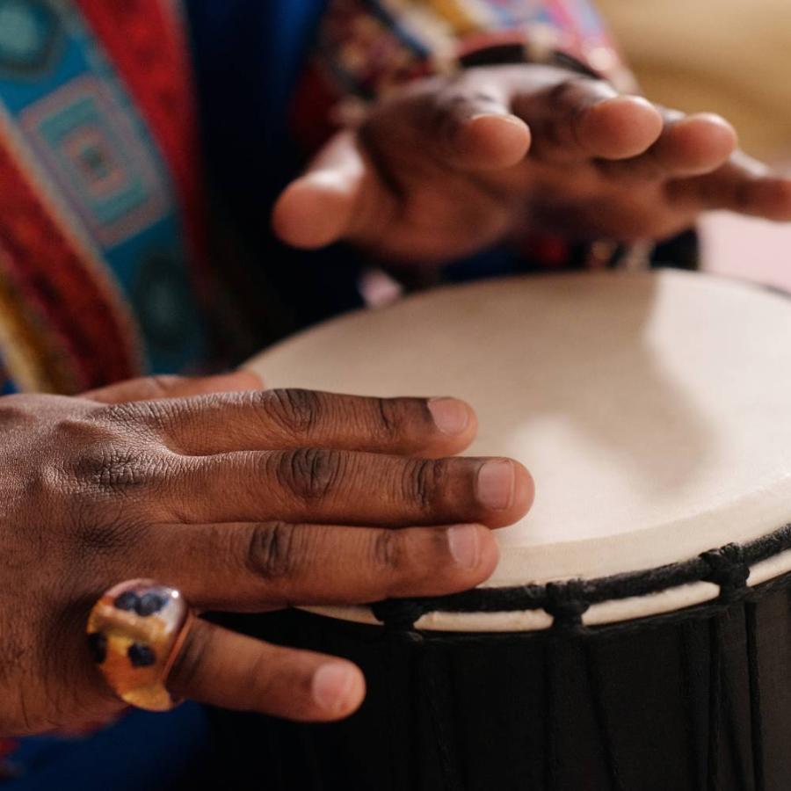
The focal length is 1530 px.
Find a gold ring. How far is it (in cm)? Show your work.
Position in the image: (139, 641)
Opposite edges: (139, 579), (139, 707)
Apparent size = 707 - 579 = 128 px
True size ≈ 2.8 cm
Distance from the camera = focal length × true size / apparent size = 1530 × 2.8 / 128 = 33.5 cm
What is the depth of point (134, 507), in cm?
35.9
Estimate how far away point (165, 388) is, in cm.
42.0
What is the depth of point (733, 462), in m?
0.38
